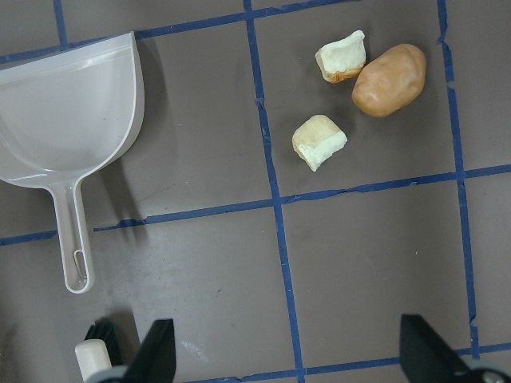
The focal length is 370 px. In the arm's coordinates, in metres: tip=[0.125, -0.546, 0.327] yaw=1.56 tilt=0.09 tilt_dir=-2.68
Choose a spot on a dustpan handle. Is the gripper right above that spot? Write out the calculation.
Dustpan handle: pixel (73, 235)
Going straight down, the gripper lands at: (277, 226)
Error right in the picture ≈ -0.235 m
Error up in the picture ≈ 0.002 m
Picture right, in the arm's axes = (cos(yaw), sin(yaw)) = (cos(1.56), sin(1.56)) = (0.011, 1.000)
Picture up, in the arm's axes = (-sin(yaw), cos(yaw)) = (-1.000, 0.011)
Move = error right * picture right + error up * picture up = -0.235 * (0.011, 1.000) + 0.002 * (-1.000, 0.011) = (-0.005, -0.235) m
New position = tip + move = (0.125, -0.546) + (-0.005, -0.235) = (0.120, -0.781) m
Length of the move = sqrt((-0.005)^2 + (-0.235)^2) = 0.235 m
Lined up (within 0.02 m)? 0.235 >= 0.02, so no
